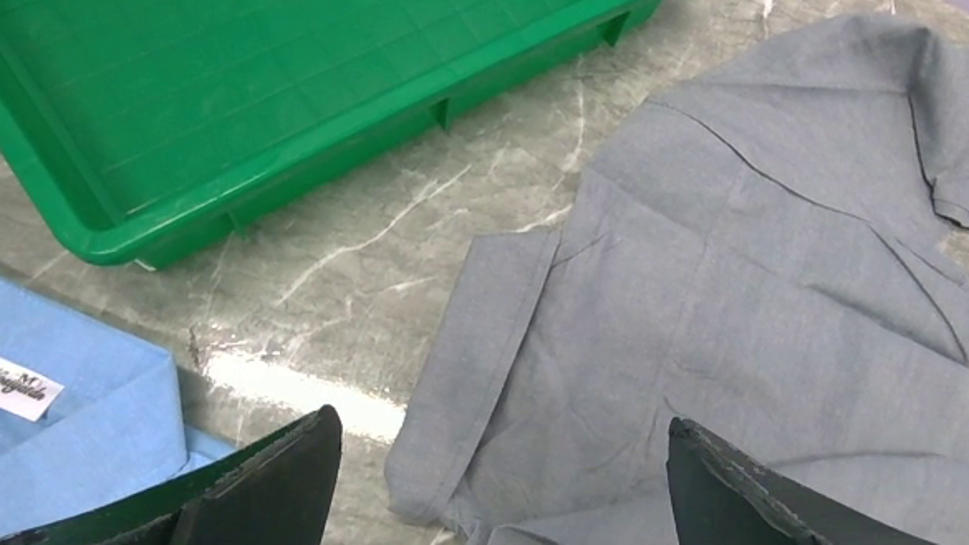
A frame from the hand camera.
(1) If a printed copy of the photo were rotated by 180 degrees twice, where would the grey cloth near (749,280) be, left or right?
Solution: Right
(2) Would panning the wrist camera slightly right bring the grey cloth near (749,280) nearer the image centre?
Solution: Yes
